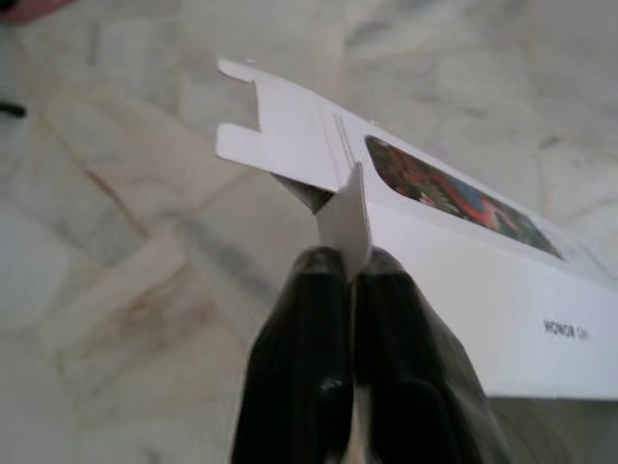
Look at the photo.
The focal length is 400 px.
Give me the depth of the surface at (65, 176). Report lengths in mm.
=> 831 millimetres.
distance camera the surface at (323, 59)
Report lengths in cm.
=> 79.1 centimetres.
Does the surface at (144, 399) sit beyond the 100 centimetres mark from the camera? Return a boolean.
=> False
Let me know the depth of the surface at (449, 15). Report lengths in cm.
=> 80.5 centimetres.
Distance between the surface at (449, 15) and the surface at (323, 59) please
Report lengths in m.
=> 0.281 metres.
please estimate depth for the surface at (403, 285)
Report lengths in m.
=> 0.071 metres.
